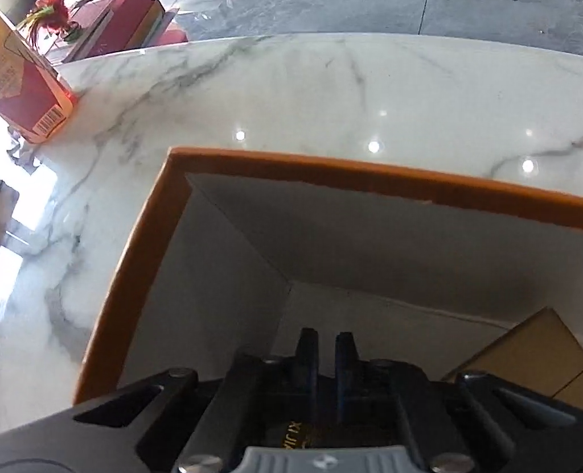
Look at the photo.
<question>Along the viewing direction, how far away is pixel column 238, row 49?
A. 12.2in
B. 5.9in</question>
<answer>A.</answer>
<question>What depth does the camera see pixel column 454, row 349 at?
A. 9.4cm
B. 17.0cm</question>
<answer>B.</answer>
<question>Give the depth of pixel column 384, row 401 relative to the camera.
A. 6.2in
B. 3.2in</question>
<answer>B.</answer>
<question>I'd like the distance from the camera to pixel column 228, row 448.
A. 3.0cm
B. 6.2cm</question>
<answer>B.</answer>
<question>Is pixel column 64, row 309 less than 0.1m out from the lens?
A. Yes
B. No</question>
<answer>B.</answer>
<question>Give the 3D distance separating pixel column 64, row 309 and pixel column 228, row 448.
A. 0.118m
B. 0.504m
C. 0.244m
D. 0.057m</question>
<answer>C.</answer>
